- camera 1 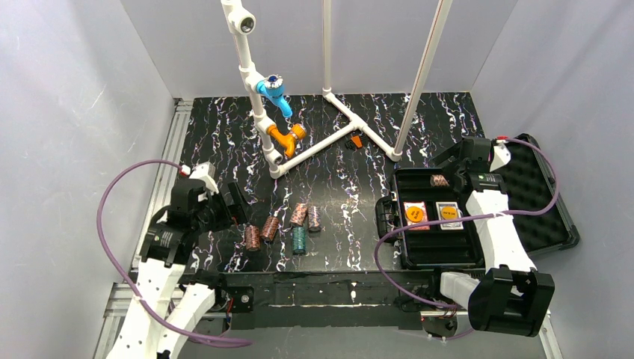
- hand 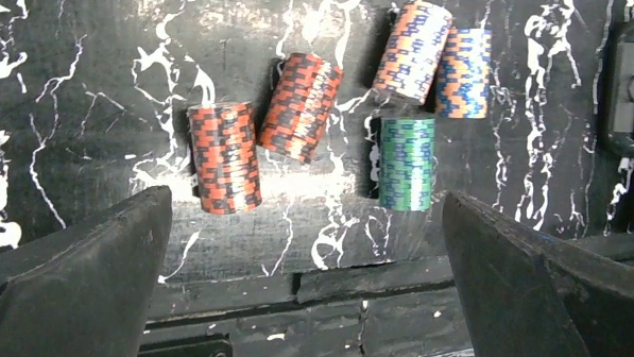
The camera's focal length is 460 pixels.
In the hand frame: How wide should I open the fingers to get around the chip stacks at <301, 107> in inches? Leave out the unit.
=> 1.5
